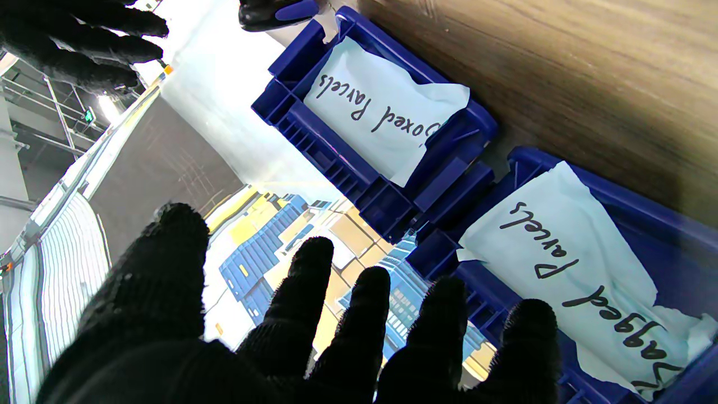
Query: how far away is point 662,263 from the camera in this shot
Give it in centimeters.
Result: The camera is 18.3 centimeters from point 662,263.
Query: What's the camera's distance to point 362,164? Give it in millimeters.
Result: Somewhere near 273 millimeters.
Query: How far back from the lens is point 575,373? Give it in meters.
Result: The camera is 0.169 meters from point 575,373.
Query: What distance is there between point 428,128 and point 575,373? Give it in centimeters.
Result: It's about 20.0 centimeters.
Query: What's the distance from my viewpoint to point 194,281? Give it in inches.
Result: Maybe 2.7 inches.
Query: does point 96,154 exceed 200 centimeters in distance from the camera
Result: no
